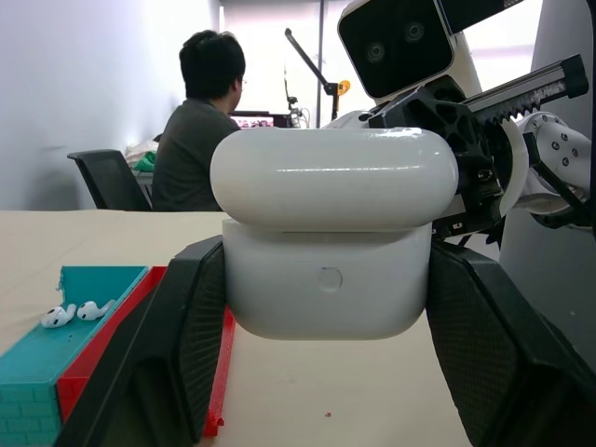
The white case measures 5.0 centimetres across.
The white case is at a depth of 8.4 centimetres.
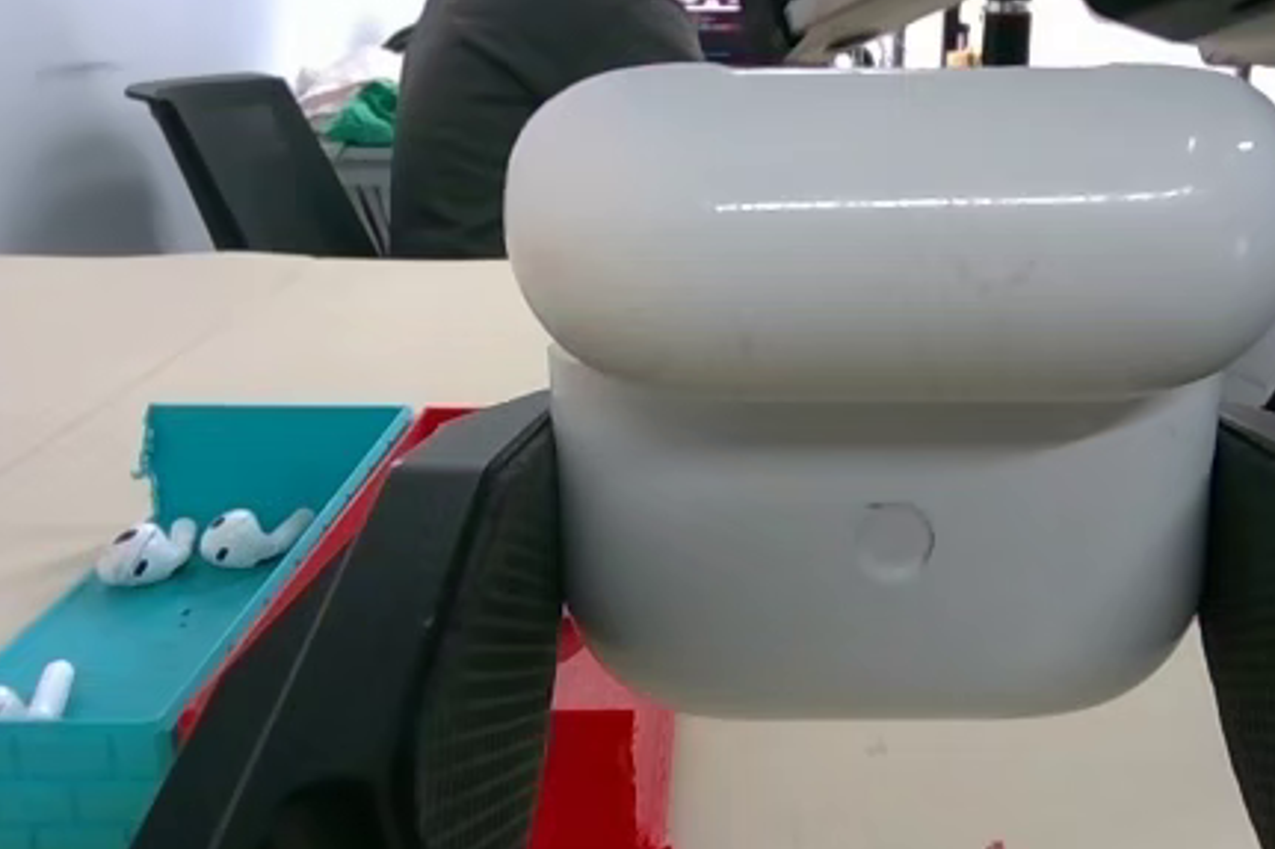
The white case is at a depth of 8.3 centimetres.
